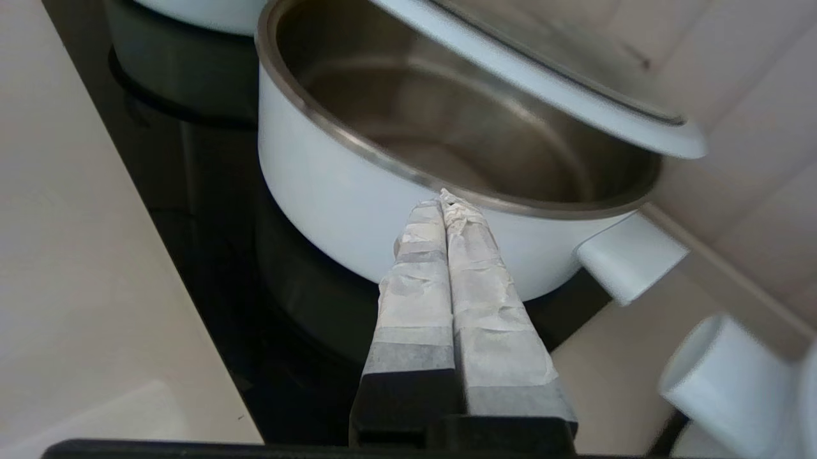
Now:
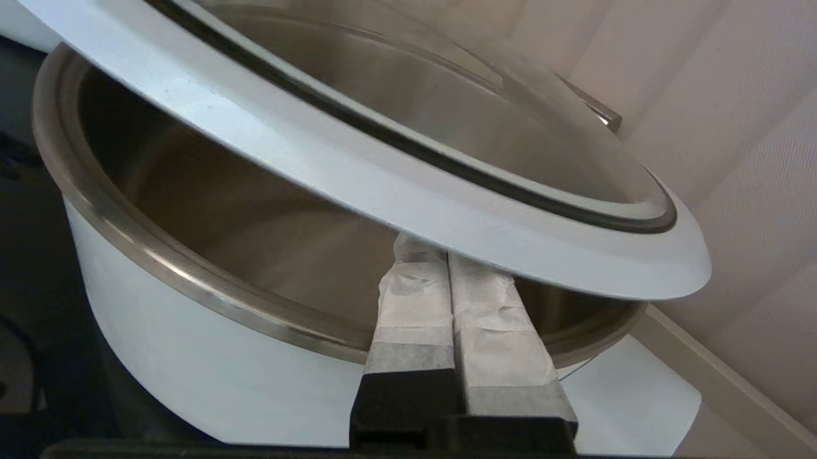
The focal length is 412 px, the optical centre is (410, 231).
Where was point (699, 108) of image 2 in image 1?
[713, 46]
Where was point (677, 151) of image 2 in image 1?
[693, 84]
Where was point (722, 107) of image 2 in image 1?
[733, 44]
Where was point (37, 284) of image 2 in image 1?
[229, 182]
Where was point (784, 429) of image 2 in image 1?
[765, 306]
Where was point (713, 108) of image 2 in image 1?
[726, 45]
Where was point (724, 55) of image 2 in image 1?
out of view
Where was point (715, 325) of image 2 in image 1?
[718, 229]
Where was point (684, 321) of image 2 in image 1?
[693, 229]
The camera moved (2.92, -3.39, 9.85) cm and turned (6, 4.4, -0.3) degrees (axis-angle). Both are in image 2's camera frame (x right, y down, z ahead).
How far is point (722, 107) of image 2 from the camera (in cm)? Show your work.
In image 1: (733, 44)
Lens distortion: small
Corrected for the turn = (733, 44) rotated by (-6, -4.4, 0.3) degrees = (674, 104)
Shift in x = 674 - 722 = -48 px
Pixels from centre = 674 - 410 = 264 px
Depth = (focal length · move right - pixels from centre · move ahead) / shift = (412 · 2.92 - 264 · 9.85) / (-48) = (1203.04 - 2600.4) / (-48) = -1397.36 / (-48) = 29.1 cm
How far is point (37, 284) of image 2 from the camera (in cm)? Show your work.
In image 1: (229, 182)
Lens distortion: small
Corrected for the turn = (229, 182) rotated by (-6, -4.4, 0.3) degrees = (191, 223)
Shift in x = 191 - 37 = 154 px
Pixels from centre = 191 - 410 = -219 px
Depth = (focal length · move right - pixels from centre · move ahead) / shift = (412 · 2.92 - (-219) · 9.85) / 154 = (1203.04 - (-2157.15)) / 154 = 3360.19 / 154 = 21.8 cm
